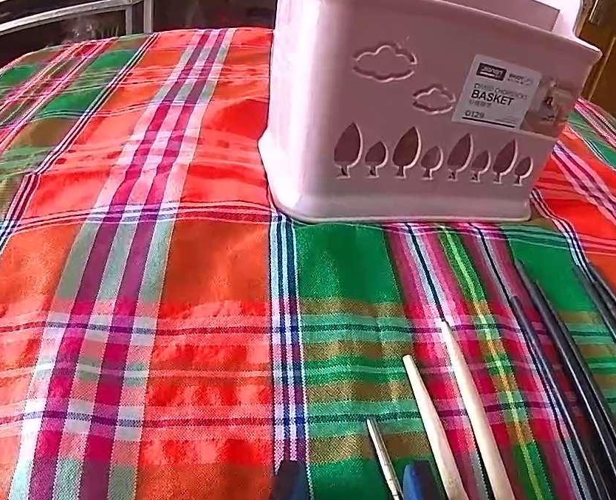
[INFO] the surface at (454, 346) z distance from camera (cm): 15.6
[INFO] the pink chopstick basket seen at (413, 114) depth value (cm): 19.0
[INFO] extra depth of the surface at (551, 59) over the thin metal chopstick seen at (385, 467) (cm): 5.4
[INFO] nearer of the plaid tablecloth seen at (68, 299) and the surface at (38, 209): plaid tablecloth seen at (68, 299)
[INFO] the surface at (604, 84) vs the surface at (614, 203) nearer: surface at (614, 203)
